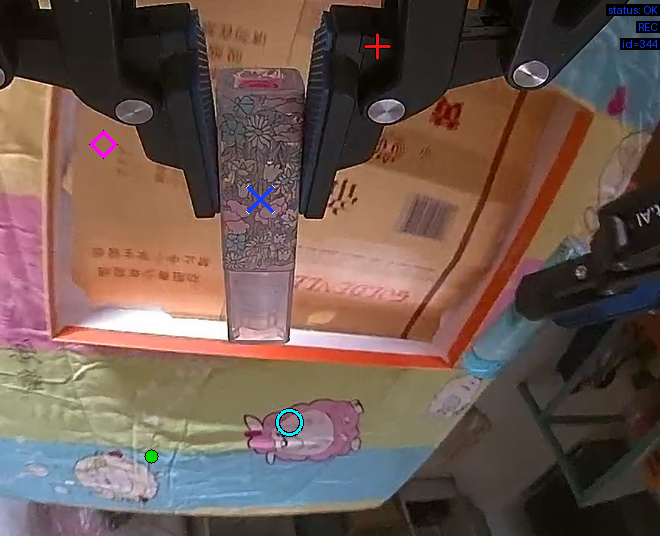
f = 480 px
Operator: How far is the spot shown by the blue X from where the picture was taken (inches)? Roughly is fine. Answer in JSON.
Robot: {"estimate_in": 5}
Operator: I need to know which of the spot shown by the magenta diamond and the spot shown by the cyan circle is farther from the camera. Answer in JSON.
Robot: {"estimate": "spot shown by the cyan circle"}
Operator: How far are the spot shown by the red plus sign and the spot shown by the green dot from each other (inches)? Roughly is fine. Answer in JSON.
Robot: {"estimate_in": 17}
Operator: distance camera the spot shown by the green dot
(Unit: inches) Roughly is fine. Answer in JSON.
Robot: {"estimate_in": 16}
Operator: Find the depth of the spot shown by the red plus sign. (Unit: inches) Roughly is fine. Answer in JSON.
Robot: {"estimate_in": 3}
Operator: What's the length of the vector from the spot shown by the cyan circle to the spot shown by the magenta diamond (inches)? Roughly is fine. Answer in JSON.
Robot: {"estimate_in": 12}
